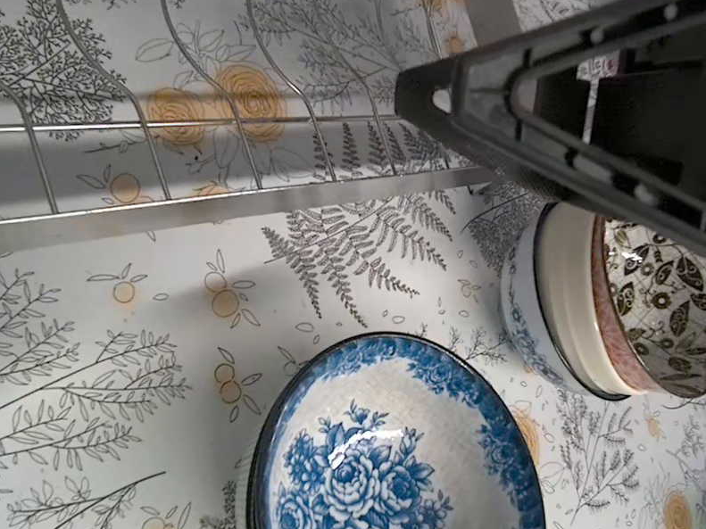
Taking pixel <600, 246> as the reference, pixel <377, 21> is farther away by 9 cm.
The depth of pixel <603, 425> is 41 cm.
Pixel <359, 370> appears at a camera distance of 24 cm.
